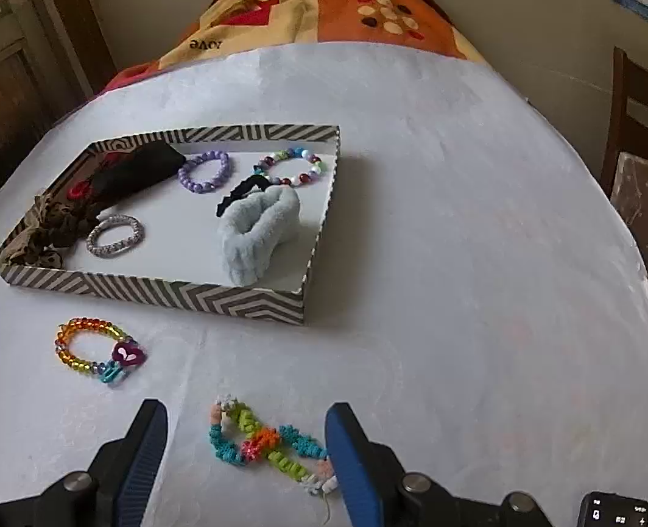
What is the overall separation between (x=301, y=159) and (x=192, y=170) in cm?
12.4

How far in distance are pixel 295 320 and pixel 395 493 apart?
0.595 feet

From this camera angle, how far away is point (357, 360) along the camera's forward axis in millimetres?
239

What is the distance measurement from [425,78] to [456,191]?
0.217 m

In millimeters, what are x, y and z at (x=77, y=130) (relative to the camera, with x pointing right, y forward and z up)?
(-391, 493, 239)

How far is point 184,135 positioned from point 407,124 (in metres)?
0.271

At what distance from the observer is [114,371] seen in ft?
0.729

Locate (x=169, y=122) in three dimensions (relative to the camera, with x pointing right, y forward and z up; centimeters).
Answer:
(-20.4, 46.3, 20.3)

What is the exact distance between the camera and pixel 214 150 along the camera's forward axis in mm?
416

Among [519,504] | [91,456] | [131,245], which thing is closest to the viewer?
[519,504]

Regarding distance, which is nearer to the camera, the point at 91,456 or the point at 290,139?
the point at 91,456

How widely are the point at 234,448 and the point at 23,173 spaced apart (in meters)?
0.576

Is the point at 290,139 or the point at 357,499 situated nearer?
the point at 357,499

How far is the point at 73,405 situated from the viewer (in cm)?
20.9

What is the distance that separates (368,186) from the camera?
36.4cm

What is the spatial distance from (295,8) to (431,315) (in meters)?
0.564

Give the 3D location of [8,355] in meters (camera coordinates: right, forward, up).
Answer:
(-0.276, 0.235, -0.075)

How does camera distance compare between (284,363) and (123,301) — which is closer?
(284,363)

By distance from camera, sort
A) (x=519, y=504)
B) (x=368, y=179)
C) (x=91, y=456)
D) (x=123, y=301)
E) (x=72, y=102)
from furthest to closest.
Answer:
1. (x=72, y=102)
2. (x=368, y=179)
3. (x=123, y=301)
4. (x=91, y=456)
5. (x=519, y=504)

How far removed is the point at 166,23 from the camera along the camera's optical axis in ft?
2.347

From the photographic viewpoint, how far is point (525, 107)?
45.4cm

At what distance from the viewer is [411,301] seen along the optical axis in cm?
27.0

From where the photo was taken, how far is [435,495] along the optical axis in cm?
7.1
